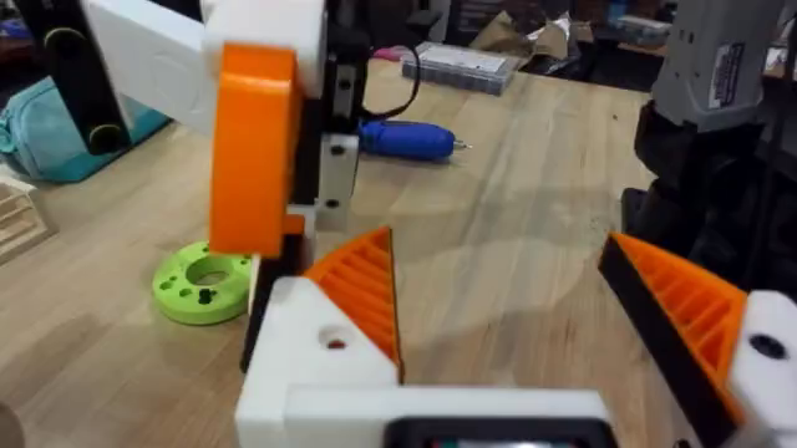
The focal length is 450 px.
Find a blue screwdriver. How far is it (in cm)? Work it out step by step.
Location: (394, 138)
Opposite edges: (411, 159), (416, 122)
Apparent span = √((416 - 411)² + (159 - 122)²) = 37 px
Real span ≈ 4.7 cm
Depth = focal length · real span / apparent span = 450 · 4.7 / 37 = 57.2 cm
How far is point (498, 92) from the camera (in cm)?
79.9
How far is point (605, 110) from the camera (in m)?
0.782
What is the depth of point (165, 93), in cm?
24.0
